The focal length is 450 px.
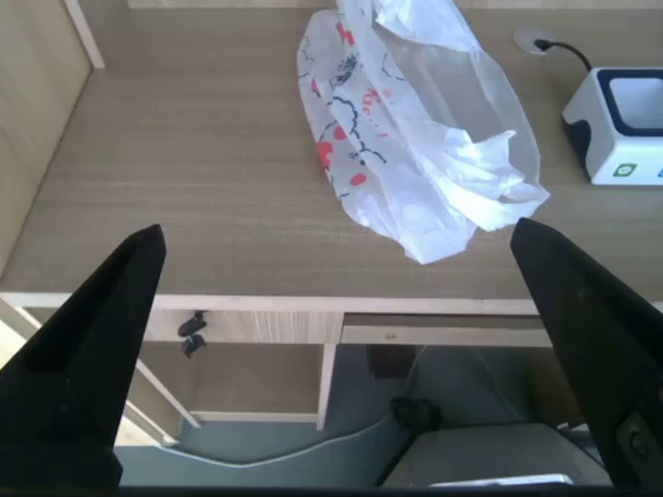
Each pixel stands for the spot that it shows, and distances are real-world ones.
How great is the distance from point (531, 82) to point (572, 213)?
0.203 m

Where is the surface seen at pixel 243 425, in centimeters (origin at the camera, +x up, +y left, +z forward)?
(-38.6, 19.2, 98.0)

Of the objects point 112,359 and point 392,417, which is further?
point 392,417

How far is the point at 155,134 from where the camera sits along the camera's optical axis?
497 mm

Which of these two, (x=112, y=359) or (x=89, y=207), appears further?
(x=89, y=207)

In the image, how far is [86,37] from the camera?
520 mm

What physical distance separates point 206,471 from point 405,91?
86.1 centimetres

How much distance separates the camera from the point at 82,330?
0.275 feet

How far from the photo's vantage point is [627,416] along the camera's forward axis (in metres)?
0.089

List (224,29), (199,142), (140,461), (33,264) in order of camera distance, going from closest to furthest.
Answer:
(33,264) < (199,142) < (224,29) < (140,461)

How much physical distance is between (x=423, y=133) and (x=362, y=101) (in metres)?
0.091

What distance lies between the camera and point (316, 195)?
1.513 feet

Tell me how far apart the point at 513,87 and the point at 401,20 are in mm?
157

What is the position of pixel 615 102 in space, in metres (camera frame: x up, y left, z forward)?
(0.141, -0.274, 0.475)

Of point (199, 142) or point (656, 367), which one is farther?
point (199, 142)

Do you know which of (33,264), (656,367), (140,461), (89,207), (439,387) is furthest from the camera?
(439,387)

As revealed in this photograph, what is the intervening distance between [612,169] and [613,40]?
282 millimetres

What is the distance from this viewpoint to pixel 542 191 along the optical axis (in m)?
0.371

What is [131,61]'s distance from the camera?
56.8 centimetres

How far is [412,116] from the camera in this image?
363 mm

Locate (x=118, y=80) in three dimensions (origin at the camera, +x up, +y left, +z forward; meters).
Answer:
(0.204, 0.261, 0.545)

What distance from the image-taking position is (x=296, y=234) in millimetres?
432

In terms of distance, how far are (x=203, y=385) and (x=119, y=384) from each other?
887 mm
